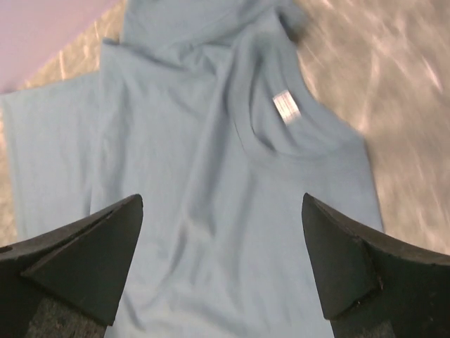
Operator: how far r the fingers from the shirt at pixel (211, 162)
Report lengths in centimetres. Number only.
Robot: 21.0
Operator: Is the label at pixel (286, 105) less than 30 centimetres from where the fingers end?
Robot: yep
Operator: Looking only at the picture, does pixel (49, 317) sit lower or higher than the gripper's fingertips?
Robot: lower
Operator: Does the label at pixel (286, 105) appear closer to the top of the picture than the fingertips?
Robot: yep
